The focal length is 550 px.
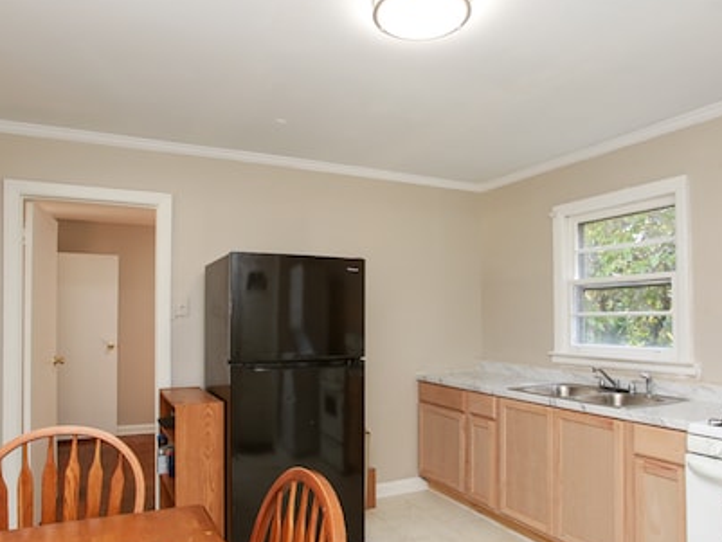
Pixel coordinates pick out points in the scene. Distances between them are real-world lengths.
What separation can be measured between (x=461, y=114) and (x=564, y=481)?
1.99 metres

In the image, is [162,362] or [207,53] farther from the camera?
[162,362]

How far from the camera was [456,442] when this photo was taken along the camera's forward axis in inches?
141

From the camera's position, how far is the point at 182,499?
2.59 meters

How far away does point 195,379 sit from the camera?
10.8 feet

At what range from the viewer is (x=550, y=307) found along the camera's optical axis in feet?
12.1

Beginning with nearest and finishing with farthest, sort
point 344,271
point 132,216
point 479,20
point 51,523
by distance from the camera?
point 51,523
point 479,20
point 344,271
point 132,216

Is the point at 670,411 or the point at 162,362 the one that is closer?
the point at 670,411

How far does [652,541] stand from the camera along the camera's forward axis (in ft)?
7.68

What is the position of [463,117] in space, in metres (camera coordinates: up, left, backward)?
(0.80, -0.54, -2.99)

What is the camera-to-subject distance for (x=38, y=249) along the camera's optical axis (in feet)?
10.9

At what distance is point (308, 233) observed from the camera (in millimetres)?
3733

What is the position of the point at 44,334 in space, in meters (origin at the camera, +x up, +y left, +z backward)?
(-0.41, 2.02, -3.47)

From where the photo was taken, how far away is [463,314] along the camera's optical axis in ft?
14.0

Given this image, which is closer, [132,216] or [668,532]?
[668,532]

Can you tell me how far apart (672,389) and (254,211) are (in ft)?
8.70

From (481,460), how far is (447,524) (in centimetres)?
46

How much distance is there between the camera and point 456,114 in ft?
9.64

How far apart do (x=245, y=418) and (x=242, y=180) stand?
1.58 meters

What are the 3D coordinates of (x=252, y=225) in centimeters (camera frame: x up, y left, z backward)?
(28, 70, -356)

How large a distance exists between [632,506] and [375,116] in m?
2.28

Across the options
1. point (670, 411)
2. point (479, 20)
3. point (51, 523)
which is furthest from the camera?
point (670, 411)

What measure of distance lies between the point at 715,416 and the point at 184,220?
294 centimetres
